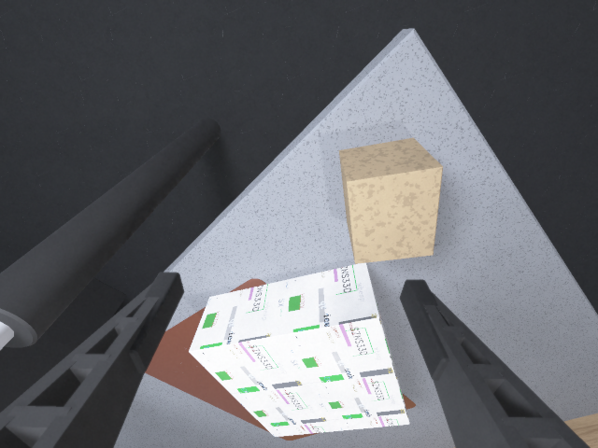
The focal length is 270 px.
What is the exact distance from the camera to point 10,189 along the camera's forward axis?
48.84 inches

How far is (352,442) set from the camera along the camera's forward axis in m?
0.57

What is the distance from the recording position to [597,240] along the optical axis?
1289 mm

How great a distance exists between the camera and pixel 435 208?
0.18 m

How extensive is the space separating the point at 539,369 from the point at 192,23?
1.18 metres

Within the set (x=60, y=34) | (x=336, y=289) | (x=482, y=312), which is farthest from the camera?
(x=60, y=34)

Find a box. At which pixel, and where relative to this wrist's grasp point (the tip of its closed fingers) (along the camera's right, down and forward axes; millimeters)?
(391, 200), offset (61, -35, 87)

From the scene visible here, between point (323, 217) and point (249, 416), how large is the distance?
46.2 centimetres

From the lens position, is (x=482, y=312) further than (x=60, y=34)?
No

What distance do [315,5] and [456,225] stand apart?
890mm

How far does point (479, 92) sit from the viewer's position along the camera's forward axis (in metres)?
0.95

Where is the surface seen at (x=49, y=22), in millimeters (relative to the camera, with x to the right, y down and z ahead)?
(-806, -649, 880)

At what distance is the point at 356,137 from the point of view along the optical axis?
0.21 meters

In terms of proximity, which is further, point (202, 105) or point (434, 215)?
point (202, 105)

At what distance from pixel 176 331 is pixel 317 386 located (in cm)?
19.8

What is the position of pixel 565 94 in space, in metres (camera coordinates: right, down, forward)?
(0.925, -0.449, 0.947)

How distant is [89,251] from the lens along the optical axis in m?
0.43

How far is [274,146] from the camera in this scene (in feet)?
3.56
